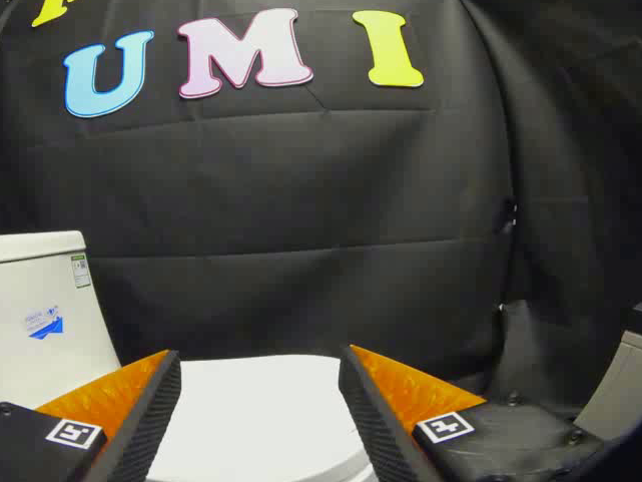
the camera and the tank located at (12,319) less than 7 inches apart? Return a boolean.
false
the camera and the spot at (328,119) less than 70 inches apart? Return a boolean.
true
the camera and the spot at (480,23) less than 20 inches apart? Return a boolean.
false
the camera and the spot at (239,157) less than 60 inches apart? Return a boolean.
true
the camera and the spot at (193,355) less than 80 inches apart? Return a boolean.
true
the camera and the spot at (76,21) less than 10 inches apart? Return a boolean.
false
